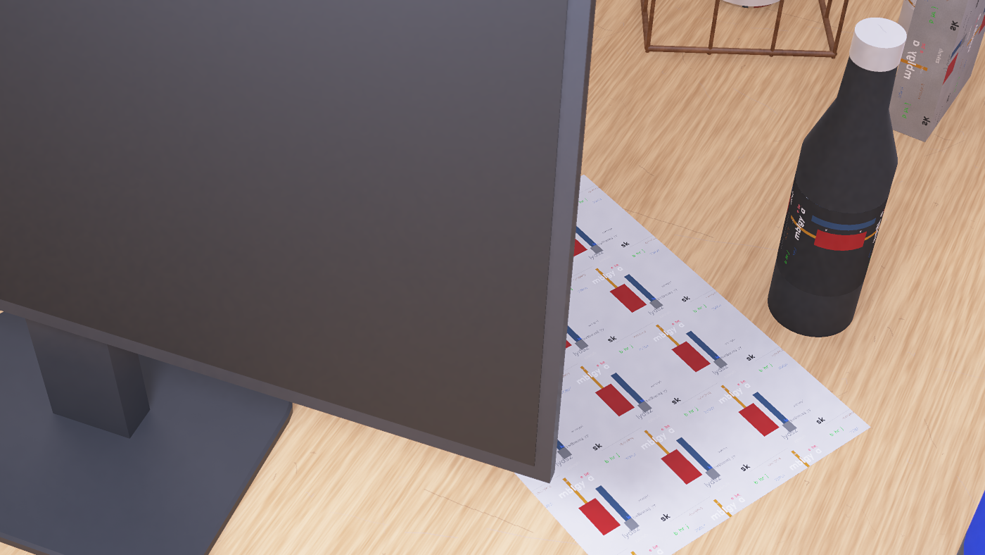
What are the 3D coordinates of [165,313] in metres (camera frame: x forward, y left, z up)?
(0.799, 0.176, -0.019)

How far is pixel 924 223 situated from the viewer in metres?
1.09

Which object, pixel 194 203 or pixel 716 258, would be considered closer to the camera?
pixel 194 203

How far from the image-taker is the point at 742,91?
1.20 m

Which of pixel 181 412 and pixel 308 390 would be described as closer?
pixel 308 390

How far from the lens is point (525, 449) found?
0.77 meters

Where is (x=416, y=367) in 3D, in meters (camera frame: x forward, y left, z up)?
(0.753, 0.038, -0.046)

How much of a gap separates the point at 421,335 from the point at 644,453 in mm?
253

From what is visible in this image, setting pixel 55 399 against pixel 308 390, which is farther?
pixel 55 399

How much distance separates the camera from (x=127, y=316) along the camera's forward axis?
814 millimetres

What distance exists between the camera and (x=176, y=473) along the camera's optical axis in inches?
35.55

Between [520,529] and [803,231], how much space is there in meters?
0.26

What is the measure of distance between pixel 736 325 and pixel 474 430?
30.4 cm

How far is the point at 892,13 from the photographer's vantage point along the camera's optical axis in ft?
4.19

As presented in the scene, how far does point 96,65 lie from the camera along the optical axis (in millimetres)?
686

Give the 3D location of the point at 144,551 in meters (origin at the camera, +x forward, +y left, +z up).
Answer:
(0.863, 0.203, -0.160)

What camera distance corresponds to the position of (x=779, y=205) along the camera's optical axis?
110.1cm

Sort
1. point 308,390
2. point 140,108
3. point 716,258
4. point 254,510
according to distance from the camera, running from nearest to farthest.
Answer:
point 140,108 → point 308,390 → point 254,510 → point 716,258

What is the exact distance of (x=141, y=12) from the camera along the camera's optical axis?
653mm

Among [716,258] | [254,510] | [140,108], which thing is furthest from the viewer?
[716,258]

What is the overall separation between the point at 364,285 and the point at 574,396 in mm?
279

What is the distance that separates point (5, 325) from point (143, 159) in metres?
0.32

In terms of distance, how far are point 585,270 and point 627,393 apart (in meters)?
0.12
